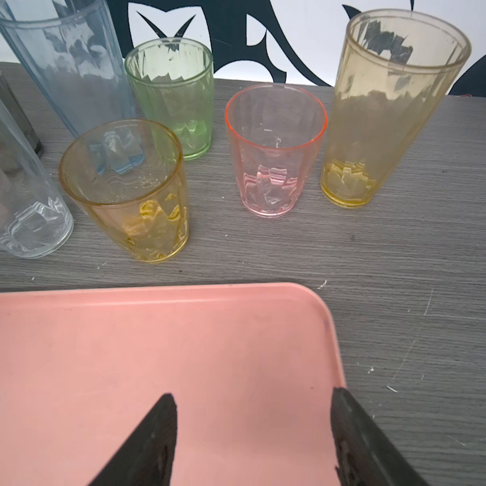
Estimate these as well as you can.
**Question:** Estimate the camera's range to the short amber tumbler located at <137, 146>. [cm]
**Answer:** 23.0 cm

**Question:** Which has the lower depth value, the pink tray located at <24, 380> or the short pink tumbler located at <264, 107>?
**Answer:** The pink tray

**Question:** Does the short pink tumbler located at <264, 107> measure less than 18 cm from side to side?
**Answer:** Yep

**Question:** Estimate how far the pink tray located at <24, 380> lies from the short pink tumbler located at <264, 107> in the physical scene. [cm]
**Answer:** 28.6 cm

